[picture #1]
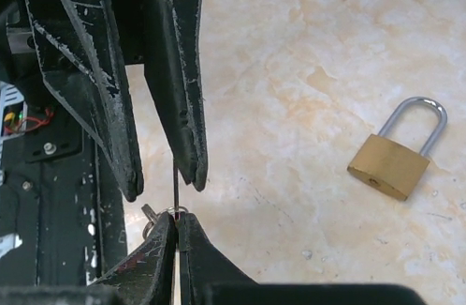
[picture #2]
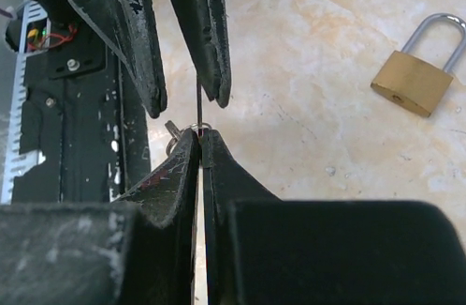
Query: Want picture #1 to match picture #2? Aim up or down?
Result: down
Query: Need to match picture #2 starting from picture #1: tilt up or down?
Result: down
